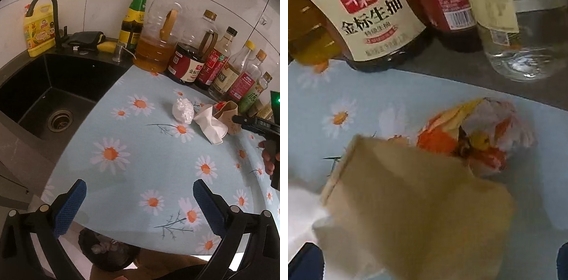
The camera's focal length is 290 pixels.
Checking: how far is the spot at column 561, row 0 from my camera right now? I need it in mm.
149mm

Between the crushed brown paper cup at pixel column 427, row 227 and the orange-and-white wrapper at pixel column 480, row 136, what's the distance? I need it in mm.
56mm

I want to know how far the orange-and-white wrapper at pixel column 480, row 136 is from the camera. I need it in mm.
147mm

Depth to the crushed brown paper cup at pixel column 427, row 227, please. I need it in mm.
116mm

